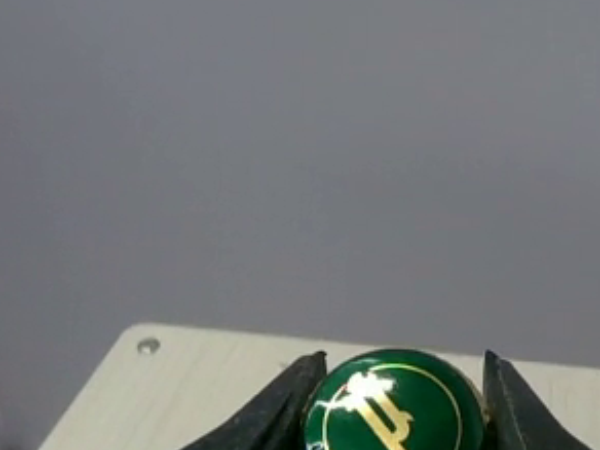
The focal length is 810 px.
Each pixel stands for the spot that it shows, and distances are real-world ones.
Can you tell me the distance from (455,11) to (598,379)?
22.5cm

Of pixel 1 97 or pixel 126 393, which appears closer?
pixel 126 393

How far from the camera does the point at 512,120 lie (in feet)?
1.595

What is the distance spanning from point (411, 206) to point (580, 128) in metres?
0.126

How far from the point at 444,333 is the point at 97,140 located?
0.948 feet

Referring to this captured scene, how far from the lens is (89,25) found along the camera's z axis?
1.863 feet

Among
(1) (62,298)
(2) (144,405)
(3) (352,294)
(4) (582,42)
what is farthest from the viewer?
(1) (62,298)

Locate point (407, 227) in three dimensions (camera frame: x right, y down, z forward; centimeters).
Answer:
(7.5, 0.2, 55.4)

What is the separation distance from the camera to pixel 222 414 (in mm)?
401

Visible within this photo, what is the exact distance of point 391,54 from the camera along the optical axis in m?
0.496

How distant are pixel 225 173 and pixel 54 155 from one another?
13.9cm

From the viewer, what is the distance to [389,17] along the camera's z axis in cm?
48.4

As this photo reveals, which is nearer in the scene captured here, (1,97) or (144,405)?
(144,405)

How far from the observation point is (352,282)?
0.598 metres

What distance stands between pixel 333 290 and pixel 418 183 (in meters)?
0.119

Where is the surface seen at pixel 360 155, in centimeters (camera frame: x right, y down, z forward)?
(4.1, -4.6, 53.9)

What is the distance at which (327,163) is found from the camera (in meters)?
0.553

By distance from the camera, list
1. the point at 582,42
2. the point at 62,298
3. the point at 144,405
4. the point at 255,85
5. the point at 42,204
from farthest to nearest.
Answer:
1. the point at 62,298
2. the point at 42,204
3. the point at 255,85
4. the point at 582,42
5. the point at 144,405

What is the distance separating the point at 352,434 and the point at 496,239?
450 millimetres

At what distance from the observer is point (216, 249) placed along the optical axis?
2.065ft

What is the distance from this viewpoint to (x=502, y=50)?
468mm

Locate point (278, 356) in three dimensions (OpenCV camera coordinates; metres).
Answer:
(-0.011, 0.070, 0.433)

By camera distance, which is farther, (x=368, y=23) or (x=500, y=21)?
(x=368, y=23)
